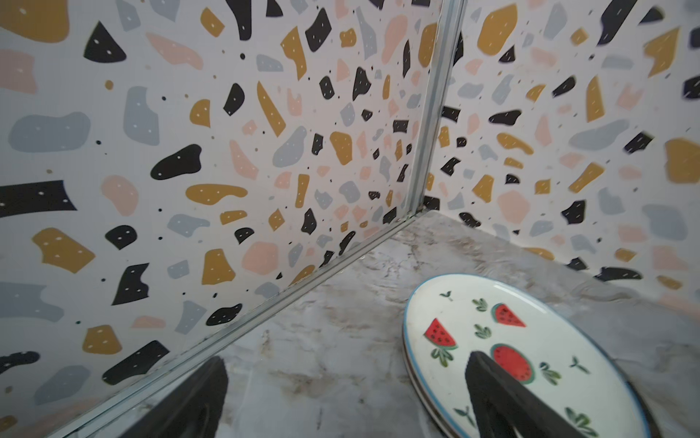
The plate @ [467, 312] sits 288 millimeters from the camera.
The lateral shift required before the jaws line up with the plate @ [467, 312] is 144 millimeters to the right.
